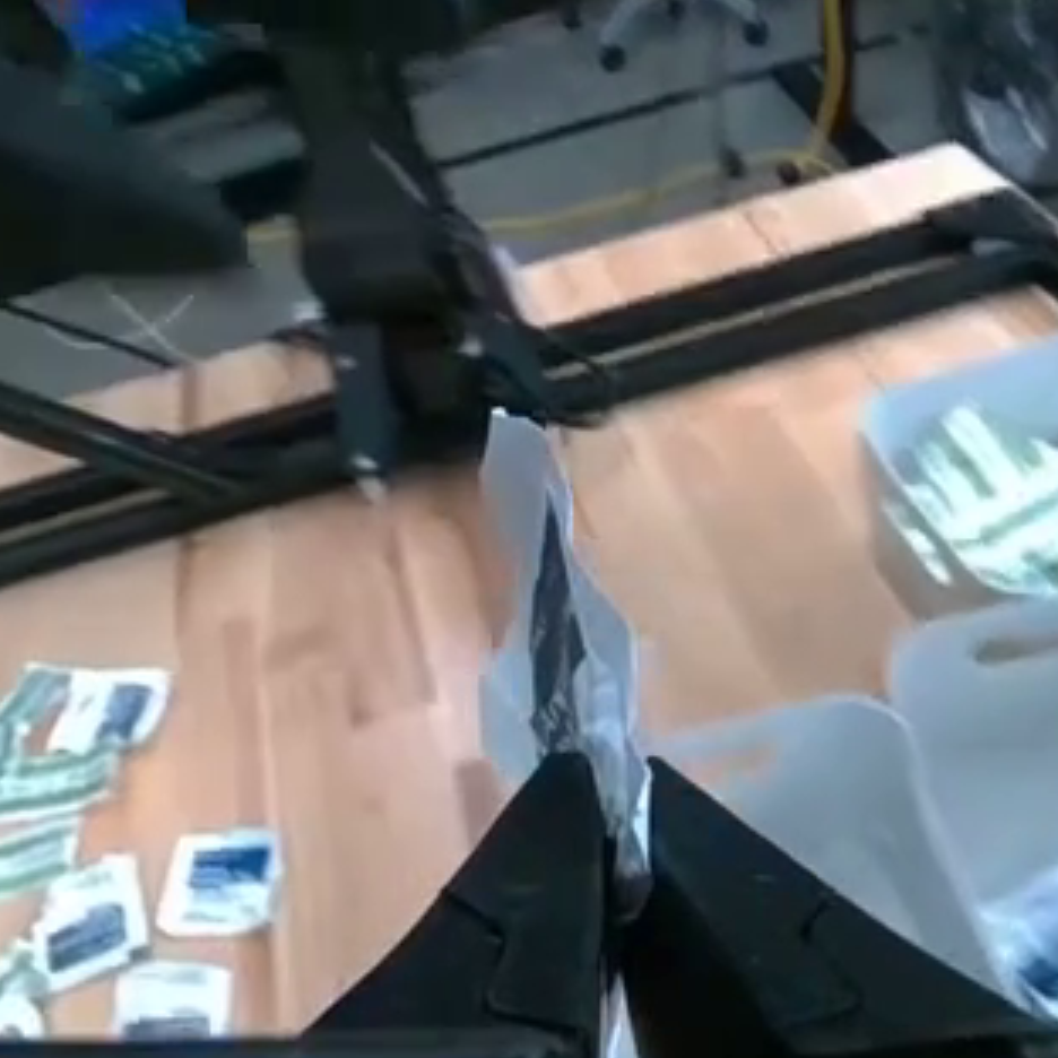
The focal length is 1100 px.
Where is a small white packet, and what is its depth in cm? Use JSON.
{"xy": [225, 873], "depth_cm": 47.8}
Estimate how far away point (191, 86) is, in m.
0.90
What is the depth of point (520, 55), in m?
3.30
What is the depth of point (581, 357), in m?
0.67
